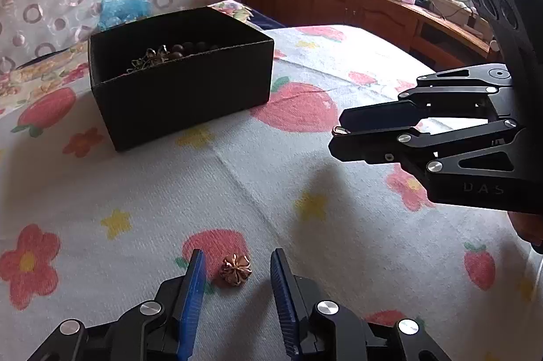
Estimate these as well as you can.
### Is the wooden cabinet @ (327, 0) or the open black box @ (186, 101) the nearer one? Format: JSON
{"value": "open black box"}

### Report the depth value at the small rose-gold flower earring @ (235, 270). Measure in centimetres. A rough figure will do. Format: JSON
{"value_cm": 12}

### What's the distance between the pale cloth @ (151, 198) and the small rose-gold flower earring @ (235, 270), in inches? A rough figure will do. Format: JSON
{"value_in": 3}

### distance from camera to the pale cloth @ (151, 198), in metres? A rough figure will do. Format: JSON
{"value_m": 0.15}

